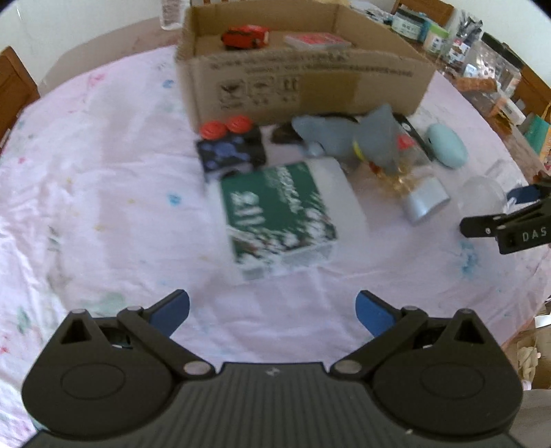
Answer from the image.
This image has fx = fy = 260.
> which of the point at (83,231) and the point at (354,214) does the camera see from farther away
Options: the point at (83,231) | the point at (354,214)
the point at (83,231)
> Depth estimate for the point at (305,323), please.
Options: 60 cm | 121 cm | 30 cm | 15 cm
15 cm
> The point at (83,231) is how far from the point at (176,98)?
Options: 34 cm | 17 cm
17 cm
> Please report how much more distance separates the camera from the point at (176,98) than from the point at (453,268).
Options: 7 cm | 4 cm | 2 cm
7 cm
> Please report the distance between the lens and the point at (236,84).
Options: 4 cm | 2 cm | 9 cm | 17 cm
17 cm
> Along the viewing direction, how far away is the point at (402,154)?
Options: 31 cm | 16 cm
16 cm
